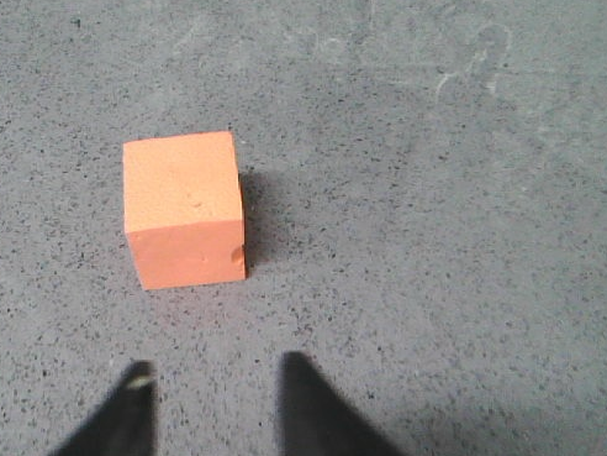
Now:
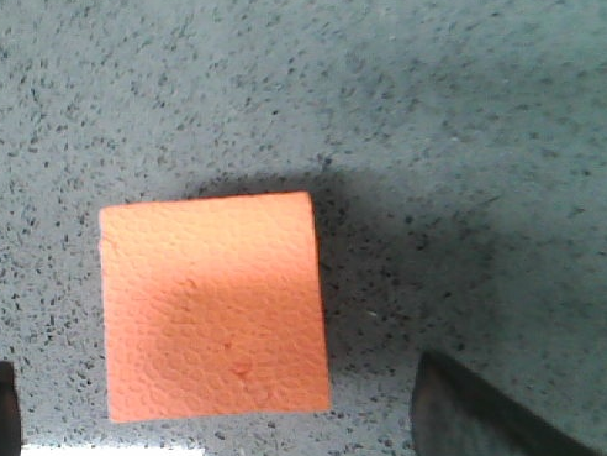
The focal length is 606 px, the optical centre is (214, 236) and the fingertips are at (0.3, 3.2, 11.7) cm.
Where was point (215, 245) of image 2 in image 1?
[183, 153]
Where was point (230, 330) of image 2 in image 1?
[190, 188]
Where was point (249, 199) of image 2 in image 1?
[201, 134]
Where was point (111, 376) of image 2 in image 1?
[127, 211]
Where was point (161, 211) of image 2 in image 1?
[155, 142]
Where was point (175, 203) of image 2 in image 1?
[163, 138]
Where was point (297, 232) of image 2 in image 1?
[225, 147]
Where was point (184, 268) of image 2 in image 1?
[167, 164]
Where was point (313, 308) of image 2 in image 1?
[234, 177]
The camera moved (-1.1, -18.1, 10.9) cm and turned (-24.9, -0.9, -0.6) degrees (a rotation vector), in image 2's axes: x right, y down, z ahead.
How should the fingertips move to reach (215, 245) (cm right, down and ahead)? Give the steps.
In image 1: (183, 153)
Lens distortion: small
With the camera's turn undone = (183, 153) rotated by (24.9, 0.9, 0.6) degrees = (191, -153)
Disparity in y = -153 - 245 = -398 px
Pixels from centre = -153 - 236 = -389 px
Depth = (focal length × move down - pixels from centre × move ahead) / disparity = (606 × (-18.1) - (-389) × 10.9) / (-398) = (-10968.6 - (-4240.1)) / (-398) = -6728.5 / (-398) = 16.9 cm
Right of the camera = (x - centre x) × depth / focal length = (215 - 214) × 16.9 / 606 = 0.0 cm
Down from the camera = (y - centre y) × depth / focal length = (245 - 236) × 16.9 / 606 = 0.3 cm
From the fingertips = (right, down, depth) - fingertips = (0.0, 0.3, 16.9) - (0.3, 3.2, 11.7) = (-0.3, -2.9, 5.2) cm
Between the fingers? no
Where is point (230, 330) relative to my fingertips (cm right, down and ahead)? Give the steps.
In image 1: (190, 188)
Lens distortion: small
With the camera's turn undone = (190, 188) rotated by (24.9, 0.9, 0.6) degrees = (199, -106)
Disparity in y = -106 - 330 = -436 px
Pixels from centre = -106 - 236 = -342 px
Depth = (focal length × move down - pixels from centre × move ahead) / disparity = (606 × (-18.1) - (-342) × 10.9) / (-436) = (-10968.6 - (-3727.8)) / (-436) = -7240.8 / (-436) = 16.6 cm
Right of the camera = (x - centre x) × depth / focal length = (230 - 214) × 16.6 / 606 = 0.4 cm
Down from the camera = (y - centre y) × depth / focal length = (330 - 236) × 16.6 / 606 = 2.6 cm
From the fingertips = (right, down, depth) - fingertips = (0.4, 2.6, 16.6) - (0.3, 3.2, 11.7) = (0.1, -0.6, 4.9) cm
Between the fingers? no
